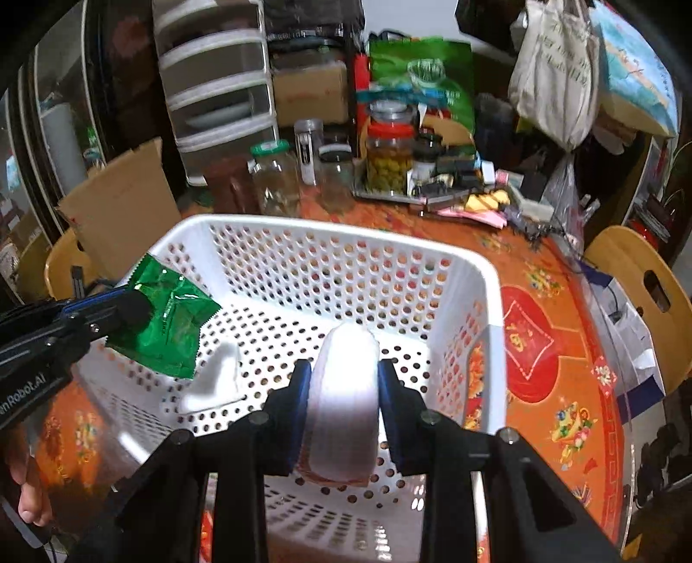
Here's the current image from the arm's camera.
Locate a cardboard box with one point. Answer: x=126, y=208
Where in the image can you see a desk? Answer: x=554, y=347
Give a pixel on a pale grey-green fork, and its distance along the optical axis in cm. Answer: Not in this picture.
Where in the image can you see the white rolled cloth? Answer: x=344, y=390
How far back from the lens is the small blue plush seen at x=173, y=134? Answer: Small blue plush not visible.
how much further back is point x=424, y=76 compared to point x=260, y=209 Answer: About 20 cm.
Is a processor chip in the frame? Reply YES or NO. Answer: NO.
